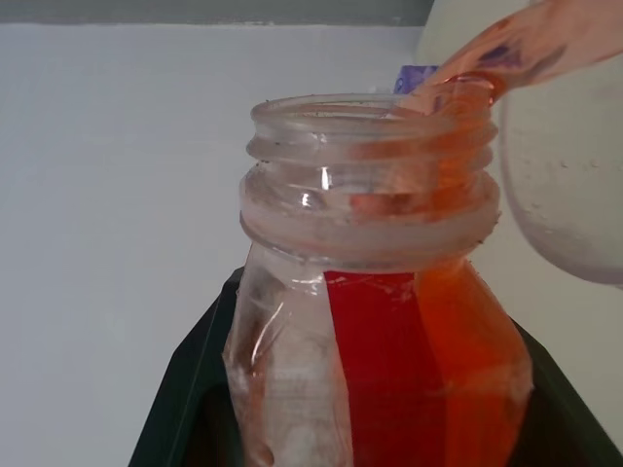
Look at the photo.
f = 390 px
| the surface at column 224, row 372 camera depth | 0.065 m. |
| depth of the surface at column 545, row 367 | 0.072 m. |
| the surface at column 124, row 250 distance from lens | 0.528 m. |
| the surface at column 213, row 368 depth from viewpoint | 0.065 m. |
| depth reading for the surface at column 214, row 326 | 0.073 m. |
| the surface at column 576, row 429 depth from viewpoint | 0.061 m. |
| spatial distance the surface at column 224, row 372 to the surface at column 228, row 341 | 0.006 m. |
